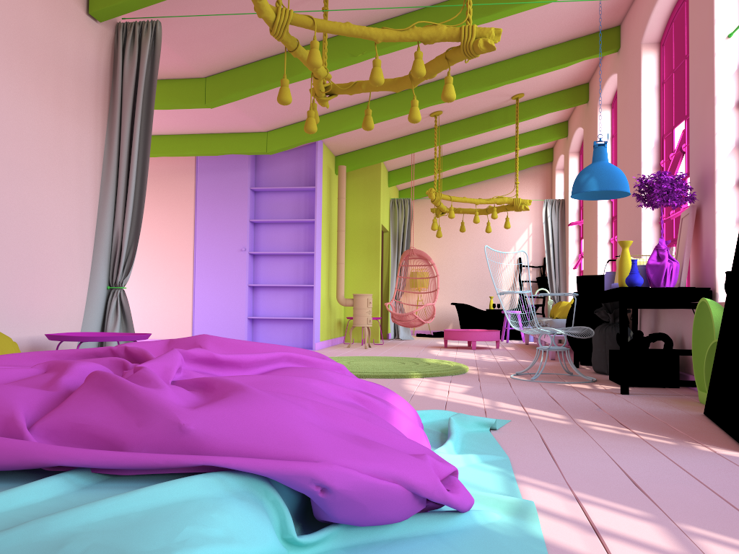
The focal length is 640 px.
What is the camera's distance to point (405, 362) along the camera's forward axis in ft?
22.1

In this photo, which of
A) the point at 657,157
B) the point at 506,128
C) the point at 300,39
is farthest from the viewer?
the point at 506,128

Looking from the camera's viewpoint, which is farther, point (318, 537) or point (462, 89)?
point (462, 89)

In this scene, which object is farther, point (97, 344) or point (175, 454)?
point (97, 344)

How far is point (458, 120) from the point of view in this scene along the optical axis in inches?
398

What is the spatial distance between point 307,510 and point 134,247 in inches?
132

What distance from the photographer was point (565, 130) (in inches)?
466

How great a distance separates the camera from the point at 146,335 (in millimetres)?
3841

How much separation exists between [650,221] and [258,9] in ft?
15.8

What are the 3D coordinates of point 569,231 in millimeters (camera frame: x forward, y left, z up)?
(11733, -3658, 962)

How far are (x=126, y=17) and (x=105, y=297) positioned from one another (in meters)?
2.29

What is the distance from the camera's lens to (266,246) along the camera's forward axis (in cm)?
949

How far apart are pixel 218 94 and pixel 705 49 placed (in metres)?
4.40

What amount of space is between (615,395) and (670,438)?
5.30 ft

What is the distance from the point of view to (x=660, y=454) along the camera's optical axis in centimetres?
285

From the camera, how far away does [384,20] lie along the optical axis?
20.4 ft

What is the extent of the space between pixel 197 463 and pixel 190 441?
0.26ft

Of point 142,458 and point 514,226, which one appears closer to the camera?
point 142,458

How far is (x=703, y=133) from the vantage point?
5071mm

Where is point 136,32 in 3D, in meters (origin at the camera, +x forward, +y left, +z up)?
(4.77, 1.73, 1.88)

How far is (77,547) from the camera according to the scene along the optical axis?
1.15m

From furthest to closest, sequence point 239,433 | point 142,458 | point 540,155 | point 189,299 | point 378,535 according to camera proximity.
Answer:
point 540,155 → point 189,299 → point 378,535 → point 239,433 → point 142,458

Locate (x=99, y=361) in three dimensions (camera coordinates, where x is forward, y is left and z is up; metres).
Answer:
(2.43, 1.02, -0.29)
